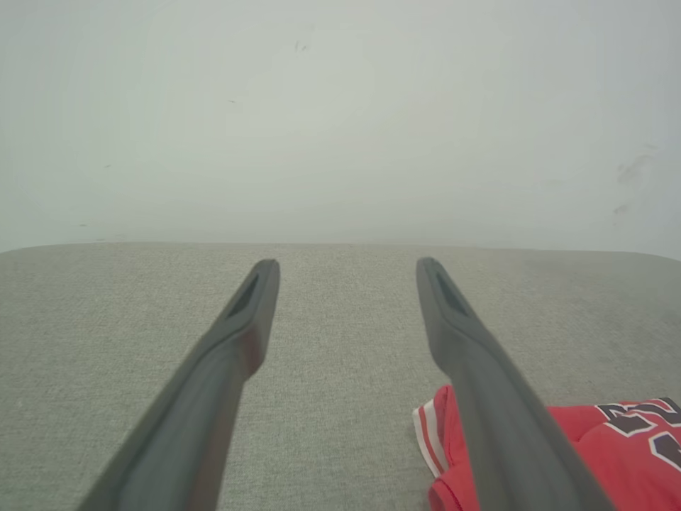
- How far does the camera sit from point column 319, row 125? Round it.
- about 60 centimeters
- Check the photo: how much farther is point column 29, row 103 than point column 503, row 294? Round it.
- about 14 centimeters
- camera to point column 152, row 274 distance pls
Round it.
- about 40 centimeters
